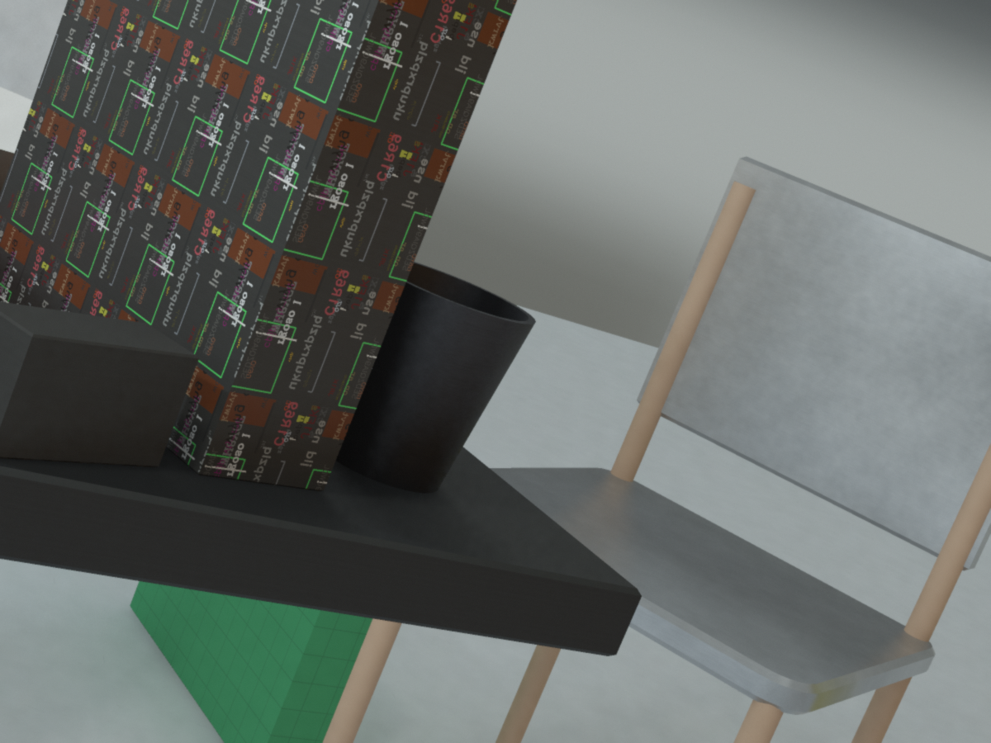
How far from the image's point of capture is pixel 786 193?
1.906 metres

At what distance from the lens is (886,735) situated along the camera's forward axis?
10.077ft

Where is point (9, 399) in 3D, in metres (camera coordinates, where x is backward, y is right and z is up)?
(-0.527, -0.148, -0.008)

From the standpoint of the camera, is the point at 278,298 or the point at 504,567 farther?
the point at 504,567

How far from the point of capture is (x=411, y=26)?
0.579 meters

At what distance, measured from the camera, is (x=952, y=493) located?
1798 millimetres

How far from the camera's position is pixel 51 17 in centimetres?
127.0

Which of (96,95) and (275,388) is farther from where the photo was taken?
(96,95)

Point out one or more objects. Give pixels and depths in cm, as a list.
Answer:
- cup (432,380): 66.6 cm

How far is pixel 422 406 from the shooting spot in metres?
0.670

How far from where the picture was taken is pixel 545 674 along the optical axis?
202.6cm

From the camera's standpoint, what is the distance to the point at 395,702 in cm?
233.6

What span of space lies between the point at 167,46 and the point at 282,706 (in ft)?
4.498

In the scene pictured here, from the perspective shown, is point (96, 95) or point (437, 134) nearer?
point (437, 134)

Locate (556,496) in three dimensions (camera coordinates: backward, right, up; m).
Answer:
(-1.776, 0.062, -0.128)

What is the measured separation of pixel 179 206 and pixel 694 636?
96.8cm

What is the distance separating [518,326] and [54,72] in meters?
0.218

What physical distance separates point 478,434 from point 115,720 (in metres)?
2.203
